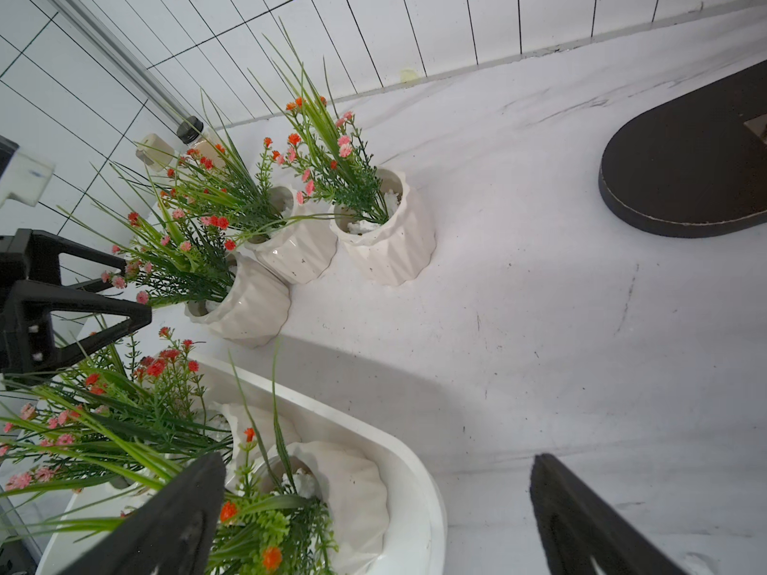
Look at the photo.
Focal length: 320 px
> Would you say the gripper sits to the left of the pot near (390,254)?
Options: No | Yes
Yes
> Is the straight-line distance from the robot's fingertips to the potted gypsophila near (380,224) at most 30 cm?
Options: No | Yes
Yes
